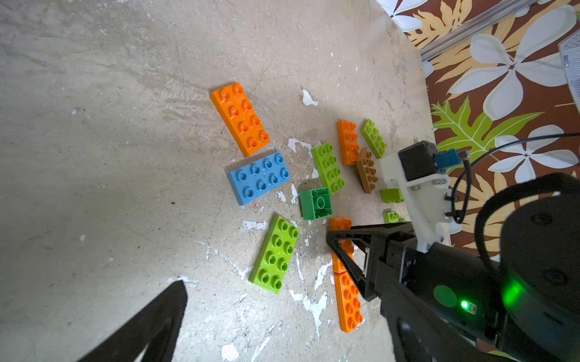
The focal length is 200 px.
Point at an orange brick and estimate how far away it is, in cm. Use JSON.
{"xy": [347, 127], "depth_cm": 30.4}
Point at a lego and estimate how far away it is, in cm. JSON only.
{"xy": [230, 101], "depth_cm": 19.3}
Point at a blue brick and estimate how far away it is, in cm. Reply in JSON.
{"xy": [260, 176], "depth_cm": 20.1}
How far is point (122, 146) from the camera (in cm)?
14.5
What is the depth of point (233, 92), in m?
0.195
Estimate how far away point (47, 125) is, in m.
0.124
